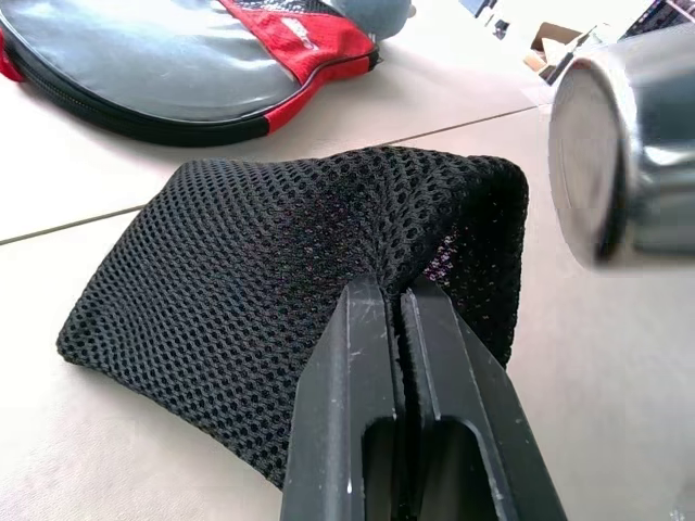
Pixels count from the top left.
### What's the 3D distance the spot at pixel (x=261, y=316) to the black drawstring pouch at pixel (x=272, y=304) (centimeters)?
0.5 cm.

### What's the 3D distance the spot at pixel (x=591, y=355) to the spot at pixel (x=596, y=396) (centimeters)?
3.1 cm.

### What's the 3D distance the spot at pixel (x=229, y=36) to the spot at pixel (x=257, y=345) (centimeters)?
25.9 cm.

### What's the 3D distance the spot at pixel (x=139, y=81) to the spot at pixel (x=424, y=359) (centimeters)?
24.5 cm.

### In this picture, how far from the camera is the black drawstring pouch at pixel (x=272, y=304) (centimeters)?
12.4 cm.

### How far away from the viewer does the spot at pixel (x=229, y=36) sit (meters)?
0.297 m.

